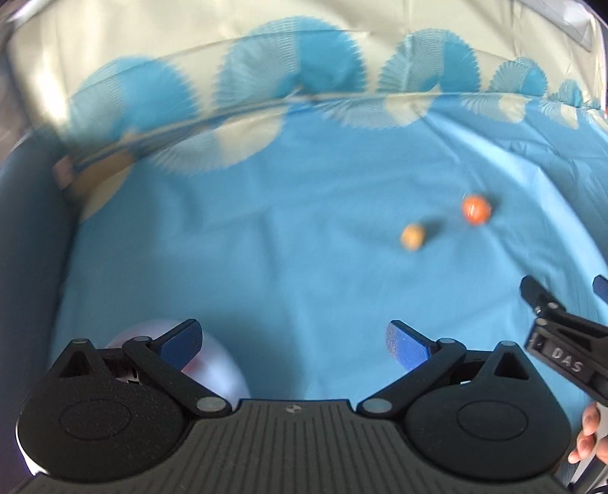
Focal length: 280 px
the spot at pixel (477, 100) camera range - 0.447 m
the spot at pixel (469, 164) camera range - 0.365 m
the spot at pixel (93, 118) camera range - 0.356 m
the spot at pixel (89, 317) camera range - 0.294 m
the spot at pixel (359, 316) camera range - 0.273 m
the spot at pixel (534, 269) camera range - 0.265 m
